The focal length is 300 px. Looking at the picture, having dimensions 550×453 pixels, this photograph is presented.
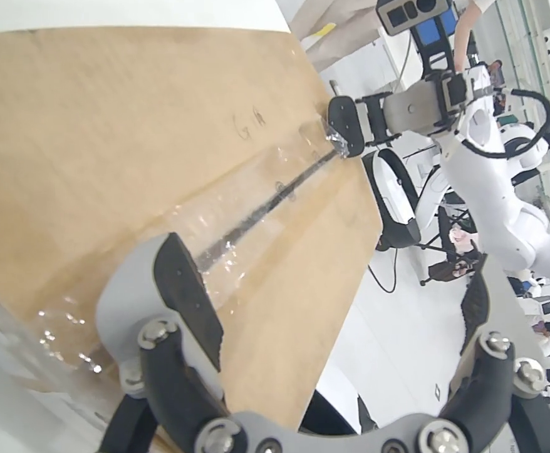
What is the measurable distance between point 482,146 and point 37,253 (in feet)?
1.543

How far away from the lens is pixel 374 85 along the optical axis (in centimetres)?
319.6

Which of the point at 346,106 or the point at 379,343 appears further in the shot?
the point at 379,343

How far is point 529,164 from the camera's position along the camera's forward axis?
142.9 centimetres

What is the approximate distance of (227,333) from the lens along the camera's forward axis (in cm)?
15.8

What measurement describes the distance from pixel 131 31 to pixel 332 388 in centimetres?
99.2

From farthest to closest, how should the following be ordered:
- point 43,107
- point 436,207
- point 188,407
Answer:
point 436,207 → point 43,107 → point 188,407

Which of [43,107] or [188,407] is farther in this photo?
[43,107]

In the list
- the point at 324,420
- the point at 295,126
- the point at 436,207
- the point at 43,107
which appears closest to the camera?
the point at 43,107

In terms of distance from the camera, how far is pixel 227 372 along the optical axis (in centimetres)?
15.1

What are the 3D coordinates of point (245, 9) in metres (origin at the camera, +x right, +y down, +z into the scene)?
(-0.053, -0.384, 0.550)

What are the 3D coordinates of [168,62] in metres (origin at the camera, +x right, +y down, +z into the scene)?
(-0.059, -0.092, 0.181)

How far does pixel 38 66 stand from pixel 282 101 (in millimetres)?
163

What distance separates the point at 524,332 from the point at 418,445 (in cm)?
5.3

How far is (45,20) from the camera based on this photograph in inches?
11.89

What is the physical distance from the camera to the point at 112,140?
0.145 meters

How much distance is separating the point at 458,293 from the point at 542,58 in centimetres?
406.6

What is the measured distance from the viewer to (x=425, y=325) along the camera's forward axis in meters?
2.644

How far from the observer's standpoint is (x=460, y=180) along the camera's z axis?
428 millimetres

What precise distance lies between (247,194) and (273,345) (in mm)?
95

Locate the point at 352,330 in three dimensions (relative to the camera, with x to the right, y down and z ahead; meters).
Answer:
(0.471, 0.638, 1.749)

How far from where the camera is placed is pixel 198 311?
10.6 centimetres

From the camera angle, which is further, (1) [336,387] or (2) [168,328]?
(1) [336,387]
